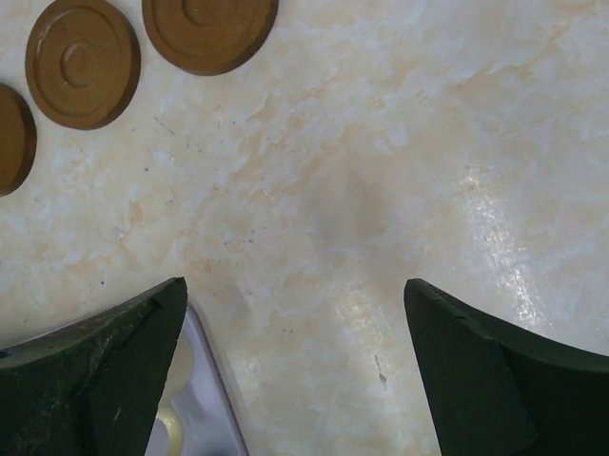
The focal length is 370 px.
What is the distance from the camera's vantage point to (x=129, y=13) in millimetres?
303

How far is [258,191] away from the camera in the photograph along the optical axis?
28.5 cm

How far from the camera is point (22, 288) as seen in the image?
351 millimetres

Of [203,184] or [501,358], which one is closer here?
[501,358]

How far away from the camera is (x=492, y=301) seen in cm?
24.8

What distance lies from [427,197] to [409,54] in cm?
9.8

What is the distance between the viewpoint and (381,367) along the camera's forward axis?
27.0cm

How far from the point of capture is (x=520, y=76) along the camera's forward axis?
0.771 feet

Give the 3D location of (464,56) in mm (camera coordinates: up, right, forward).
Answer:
(115, 105, 243)

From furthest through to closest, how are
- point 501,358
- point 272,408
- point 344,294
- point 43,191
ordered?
point 43,191 > point 272,408 > point 344,294 > point 501,358

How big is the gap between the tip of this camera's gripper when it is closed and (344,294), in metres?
0.132

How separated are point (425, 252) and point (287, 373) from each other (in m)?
0.140

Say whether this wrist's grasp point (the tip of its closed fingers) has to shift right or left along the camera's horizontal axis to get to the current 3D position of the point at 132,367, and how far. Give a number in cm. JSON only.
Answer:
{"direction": "left", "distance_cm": 4.2}

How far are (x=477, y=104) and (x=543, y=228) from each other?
0.298ft

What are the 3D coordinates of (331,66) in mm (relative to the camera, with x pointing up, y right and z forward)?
(118, 19, 265)

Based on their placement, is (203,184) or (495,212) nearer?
(495,212)

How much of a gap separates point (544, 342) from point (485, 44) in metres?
0.227

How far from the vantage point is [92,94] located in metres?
0.307

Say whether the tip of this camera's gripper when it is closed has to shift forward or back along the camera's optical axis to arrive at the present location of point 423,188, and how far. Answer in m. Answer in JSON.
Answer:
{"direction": "forward", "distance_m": 0.106}

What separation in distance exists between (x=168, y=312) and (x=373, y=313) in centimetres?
17.6

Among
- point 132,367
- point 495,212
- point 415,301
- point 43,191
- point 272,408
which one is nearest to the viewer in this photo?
point 132,367

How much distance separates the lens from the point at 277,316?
288mm

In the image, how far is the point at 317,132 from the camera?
27.1 centimetres

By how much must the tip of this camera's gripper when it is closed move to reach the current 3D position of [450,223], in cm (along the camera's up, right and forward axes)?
(2.5, 10.3, 10.3)

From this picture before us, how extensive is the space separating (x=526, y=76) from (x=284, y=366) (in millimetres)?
262

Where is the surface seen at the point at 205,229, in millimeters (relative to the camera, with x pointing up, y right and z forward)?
(1, -79, 299)

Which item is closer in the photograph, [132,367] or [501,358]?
[501,358]
